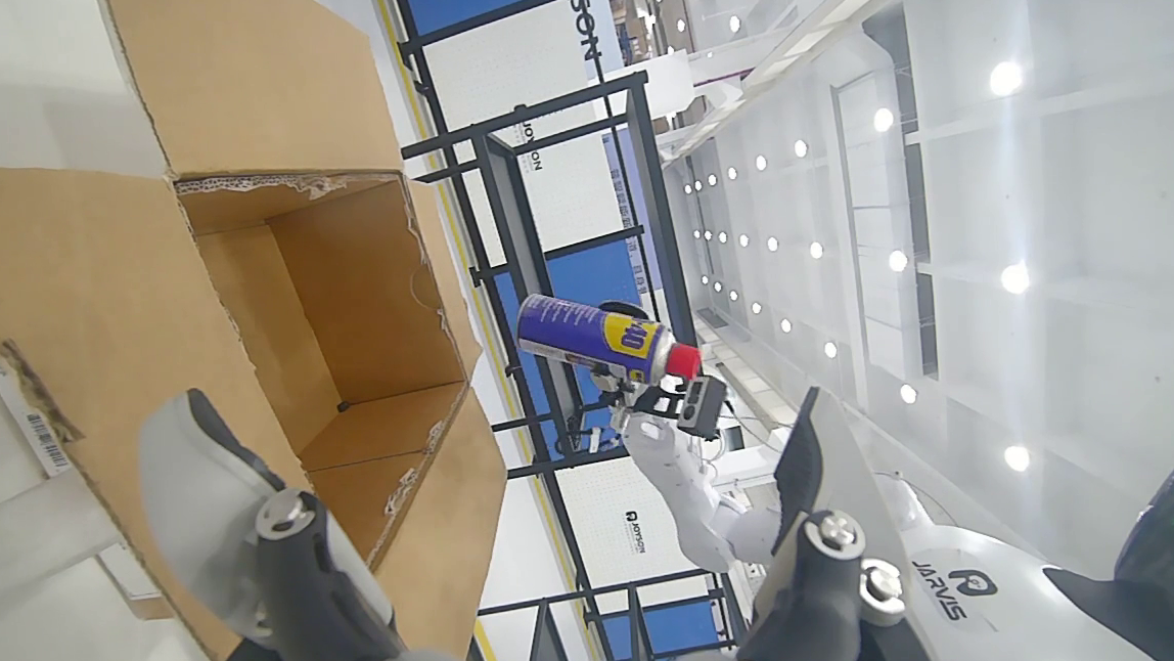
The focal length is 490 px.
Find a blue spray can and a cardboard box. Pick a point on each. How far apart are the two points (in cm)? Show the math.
Blue spray can: at (641, 351), depth ≈ 48.5 cm
Cardboard box: at (286, 279), depth ≈ 50.8 cm
Offset across the image ≈ 37.6 cm
Depth offset = 50.8 − 48.5 = 2.3 cm
Distance = √(offset across the image² + depth offset²) = √(37.6² + 2.3²) = 37.7 cm
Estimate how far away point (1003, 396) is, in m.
4.01
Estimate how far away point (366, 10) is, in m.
2.55
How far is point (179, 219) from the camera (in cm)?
20.3
